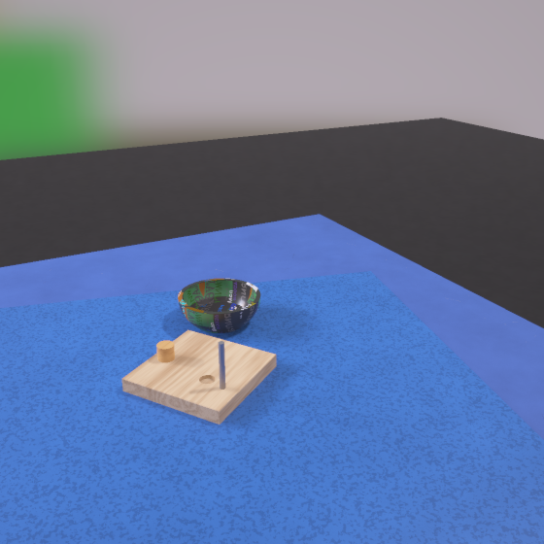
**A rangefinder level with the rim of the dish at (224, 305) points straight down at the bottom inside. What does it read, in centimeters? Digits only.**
2.1

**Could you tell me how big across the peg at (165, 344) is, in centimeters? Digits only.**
1.4

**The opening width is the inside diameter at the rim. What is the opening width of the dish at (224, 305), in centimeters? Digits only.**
6.9

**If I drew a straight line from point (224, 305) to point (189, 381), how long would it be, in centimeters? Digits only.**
14.0

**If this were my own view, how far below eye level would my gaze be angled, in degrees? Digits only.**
23

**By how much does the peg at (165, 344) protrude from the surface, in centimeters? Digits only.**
1.3

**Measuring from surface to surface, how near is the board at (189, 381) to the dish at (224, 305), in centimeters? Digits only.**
1.0

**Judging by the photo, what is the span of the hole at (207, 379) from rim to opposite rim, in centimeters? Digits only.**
1.2

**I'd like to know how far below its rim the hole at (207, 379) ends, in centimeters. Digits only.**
0.3

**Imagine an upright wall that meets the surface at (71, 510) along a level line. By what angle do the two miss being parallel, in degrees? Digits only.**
90

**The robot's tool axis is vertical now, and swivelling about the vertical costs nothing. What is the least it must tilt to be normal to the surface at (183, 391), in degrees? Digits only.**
0

